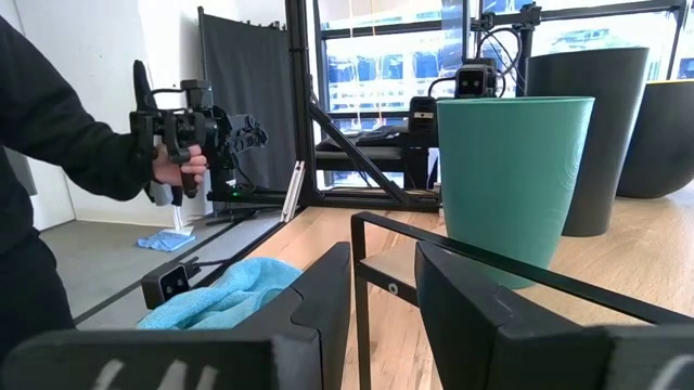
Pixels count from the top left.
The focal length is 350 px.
1. How far away does the spot at pixel column 508, row 153 sit from the point where this was shot?
a) 105.5 cm b) 16.4 cm c) 56.8 cm d) 30.5 cm
b
2. Straight-line distance, the green cup seen at column 510, row 185 to the spot at pixel column 364, row 277?
a) 11.9 cm b) 6.6 cm
a
3. Say whether the green cup seen at column 510, row 185 is located less than 11 cm from the camera that shot this.
a) Yes b) No
b
